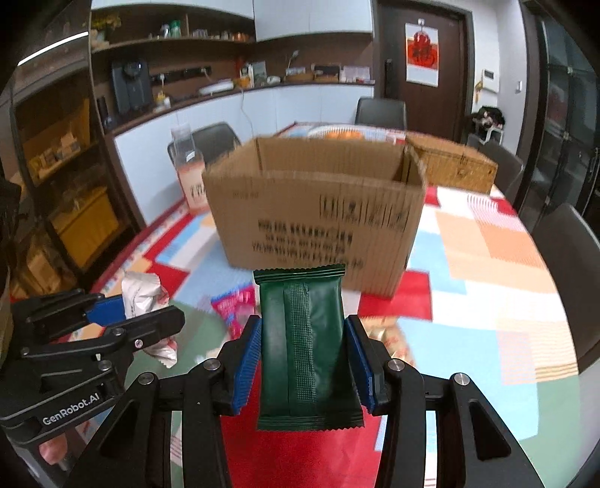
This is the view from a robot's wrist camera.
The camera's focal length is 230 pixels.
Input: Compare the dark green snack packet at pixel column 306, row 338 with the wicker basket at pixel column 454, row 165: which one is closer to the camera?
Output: the dark green snack packet
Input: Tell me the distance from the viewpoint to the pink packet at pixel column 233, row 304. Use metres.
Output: 0.25 metres
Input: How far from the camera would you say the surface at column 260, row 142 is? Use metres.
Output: 0.32 metres
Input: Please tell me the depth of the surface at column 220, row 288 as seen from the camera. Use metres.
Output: 0.30 metres
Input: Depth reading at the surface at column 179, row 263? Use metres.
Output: 0.35 metres
